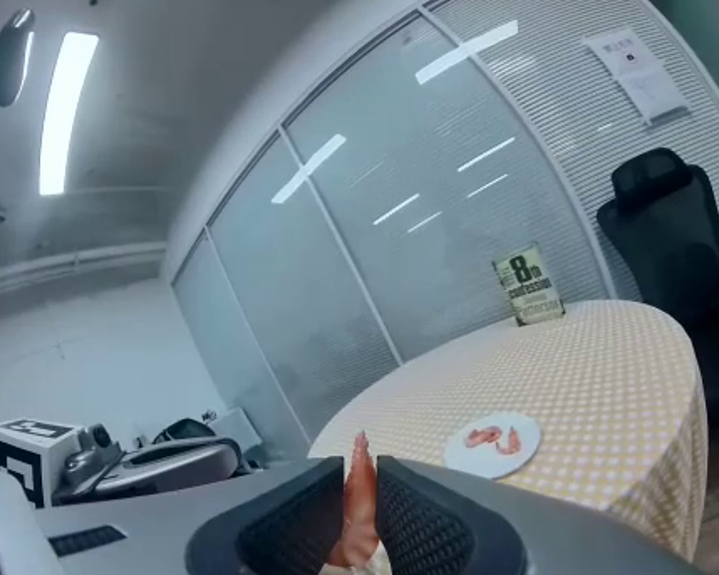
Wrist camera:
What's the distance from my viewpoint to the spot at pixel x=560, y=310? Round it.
around 0.67 meters
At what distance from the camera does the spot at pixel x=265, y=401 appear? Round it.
around 1.96 meters
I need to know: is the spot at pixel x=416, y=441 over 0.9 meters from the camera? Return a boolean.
false
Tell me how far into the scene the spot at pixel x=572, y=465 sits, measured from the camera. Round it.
around 0.20 meters
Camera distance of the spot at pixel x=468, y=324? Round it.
around 1.15 meters
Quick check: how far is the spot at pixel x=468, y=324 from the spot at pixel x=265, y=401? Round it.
around 1.76 meters
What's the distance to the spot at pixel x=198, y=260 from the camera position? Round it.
around 2.17 meters
